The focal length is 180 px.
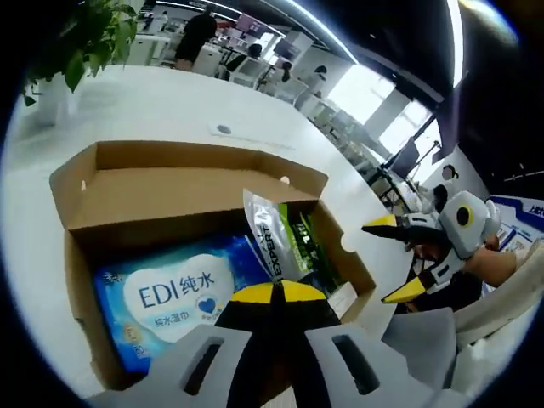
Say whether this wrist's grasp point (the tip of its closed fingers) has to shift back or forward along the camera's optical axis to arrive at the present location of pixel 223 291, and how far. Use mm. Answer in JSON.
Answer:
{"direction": "forward", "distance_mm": 25}

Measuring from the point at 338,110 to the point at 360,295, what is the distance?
17.284 feet

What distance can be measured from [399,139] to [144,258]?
525.3 cm

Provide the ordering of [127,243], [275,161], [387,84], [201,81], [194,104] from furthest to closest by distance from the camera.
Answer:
[387,84], [201,81], [194,104], [275,161], [127,243]

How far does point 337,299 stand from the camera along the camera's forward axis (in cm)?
18.3

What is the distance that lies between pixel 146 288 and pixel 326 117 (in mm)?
5101

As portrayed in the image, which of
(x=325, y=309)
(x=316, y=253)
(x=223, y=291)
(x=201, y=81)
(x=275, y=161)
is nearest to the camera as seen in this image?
(x=325, y=309)

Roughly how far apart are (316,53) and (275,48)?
344.6 centimetres

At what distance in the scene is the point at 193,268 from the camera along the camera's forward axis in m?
0.147

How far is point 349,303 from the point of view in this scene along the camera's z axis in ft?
0.617

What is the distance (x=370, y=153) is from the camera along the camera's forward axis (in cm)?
209.0

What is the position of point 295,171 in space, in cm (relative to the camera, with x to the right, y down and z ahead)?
(2.8, -5.2, 29.4)

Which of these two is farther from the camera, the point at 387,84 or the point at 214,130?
the point at 387,84

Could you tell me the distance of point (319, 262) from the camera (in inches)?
8.65

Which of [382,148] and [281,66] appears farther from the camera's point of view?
[382,148]

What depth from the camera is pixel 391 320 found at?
302 mm

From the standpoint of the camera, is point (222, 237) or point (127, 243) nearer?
point (127, 243)

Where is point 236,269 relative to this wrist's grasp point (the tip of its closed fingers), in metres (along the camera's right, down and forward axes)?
(-0.040, 0.018, 0.046)

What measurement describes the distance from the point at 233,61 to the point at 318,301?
2.745 m

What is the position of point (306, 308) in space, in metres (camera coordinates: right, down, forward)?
(0.013, 0.049, 0.071)

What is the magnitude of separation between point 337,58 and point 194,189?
21.785ft

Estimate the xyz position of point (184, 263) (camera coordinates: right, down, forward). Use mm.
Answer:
(-88, 56, 144)

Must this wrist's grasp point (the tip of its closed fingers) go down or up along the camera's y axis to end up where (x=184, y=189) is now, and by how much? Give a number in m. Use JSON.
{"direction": "up", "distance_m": 0.065}

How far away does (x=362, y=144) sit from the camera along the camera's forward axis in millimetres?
2220

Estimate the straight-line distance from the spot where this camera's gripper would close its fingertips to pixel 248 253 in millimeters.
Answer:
62

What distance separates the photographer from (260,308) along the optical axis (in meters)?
0.074

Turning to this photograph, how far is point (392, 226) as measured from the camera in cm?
19.4
